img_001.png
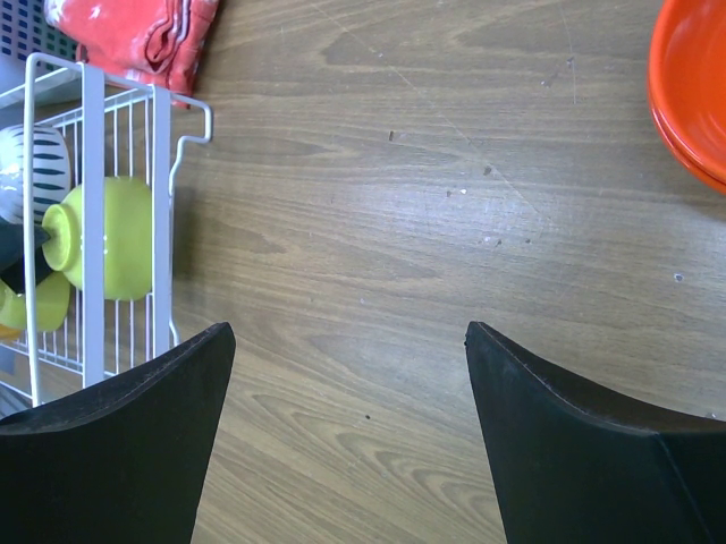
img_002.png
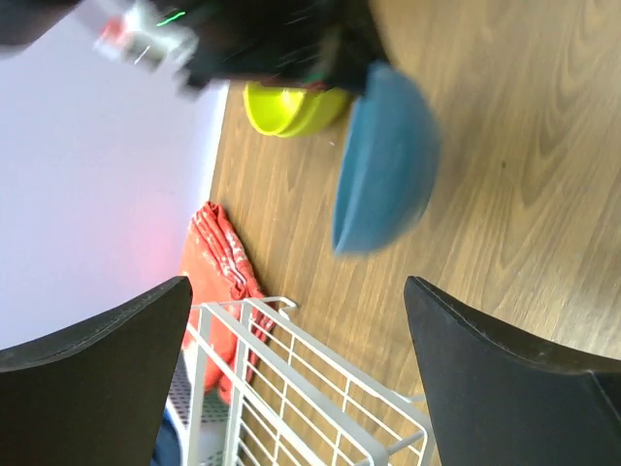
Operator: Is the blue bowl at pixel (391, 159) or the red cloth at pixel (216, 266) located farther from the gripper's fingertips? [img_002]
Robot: the red cloth
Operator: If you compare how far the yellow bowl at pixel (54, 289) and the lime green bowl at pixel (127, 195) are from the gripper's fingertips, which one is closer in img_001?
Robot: the lime green bowl
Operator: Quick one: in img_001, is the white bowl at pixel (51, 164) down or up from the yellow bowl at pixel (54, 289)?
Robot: up
